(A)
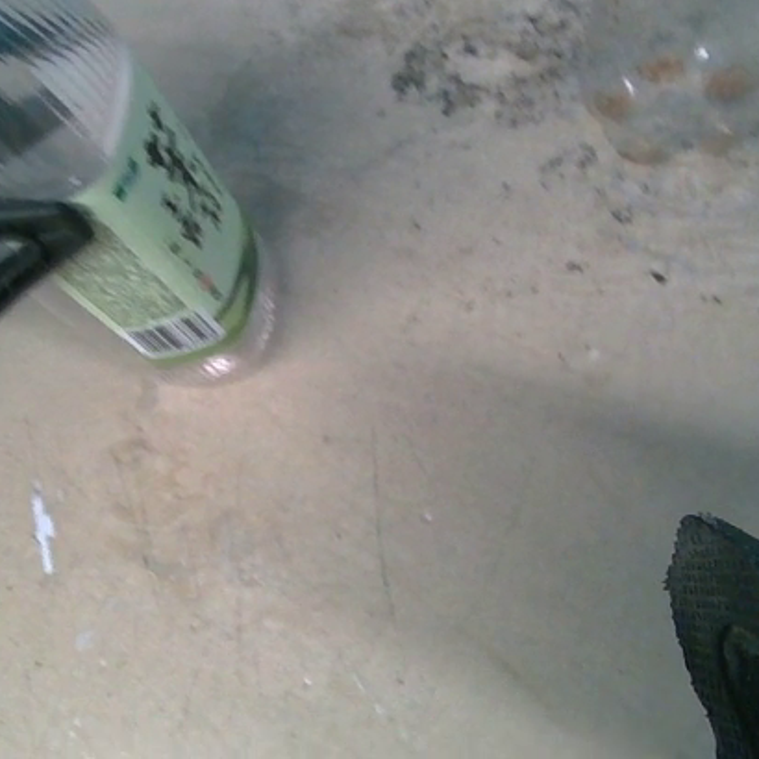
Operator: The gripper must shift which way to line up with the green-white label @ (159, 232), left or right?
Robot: Left.
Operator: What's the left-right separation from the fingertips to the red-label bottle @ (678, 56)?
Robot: Right 131 mm.
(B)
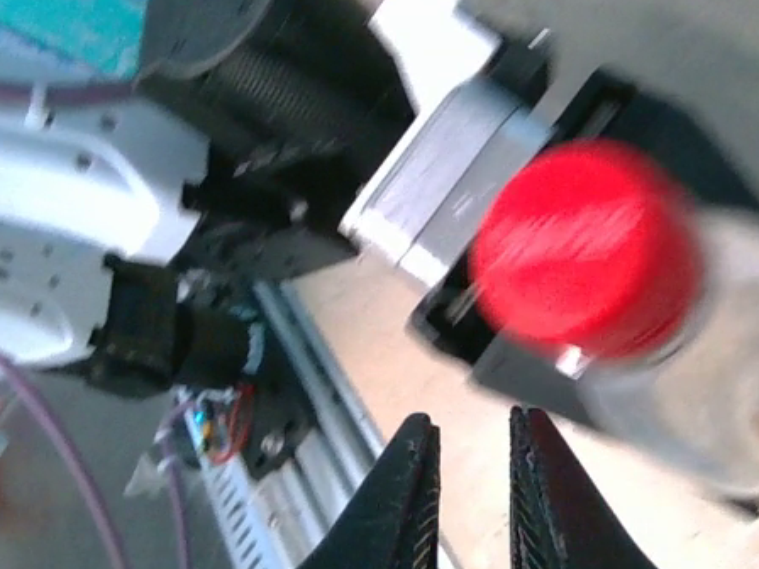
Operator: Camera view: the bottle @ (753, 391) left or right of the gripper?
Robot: Right.
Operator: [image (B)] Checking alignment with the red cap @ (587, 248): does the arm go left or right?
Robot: Right.
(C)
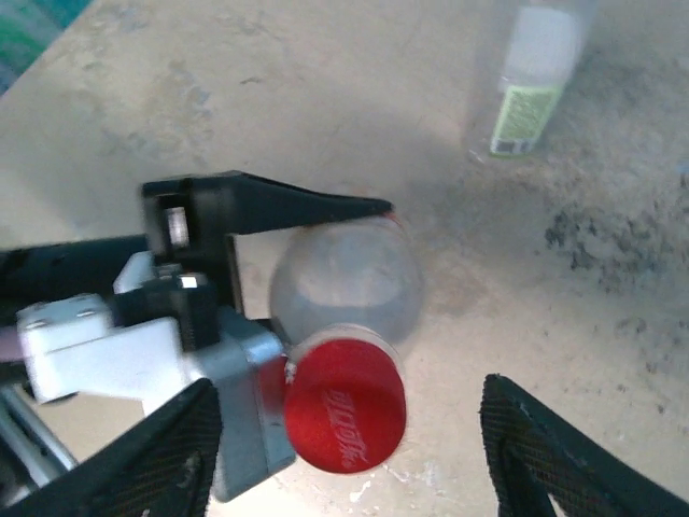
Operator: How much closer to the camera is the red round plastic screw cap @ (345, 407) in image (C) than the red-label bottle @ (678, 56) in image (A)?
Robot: 174 mm.
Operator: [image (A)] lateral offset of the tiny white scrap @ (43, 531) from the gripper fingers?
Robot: Left 106 mm.
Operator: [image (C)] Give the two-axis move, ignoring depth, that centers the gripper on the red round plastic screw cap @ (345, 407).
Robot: Left 1 mm, then down 2 mm.
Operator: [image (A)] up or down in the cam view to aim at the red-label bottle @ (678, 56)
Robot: Up.
